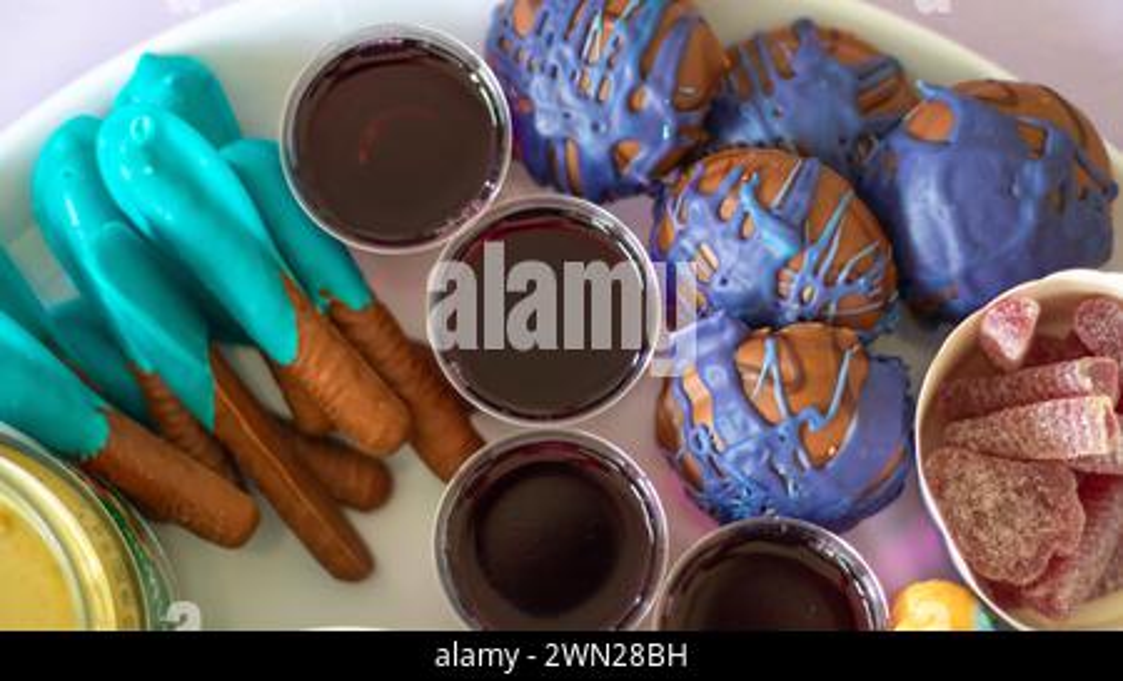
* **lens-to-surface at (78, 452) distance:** 39 centimetres.
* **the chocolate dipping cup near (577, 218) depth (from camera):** 42 centimetres.
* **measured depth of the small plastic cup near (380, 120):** 42 centimetres.
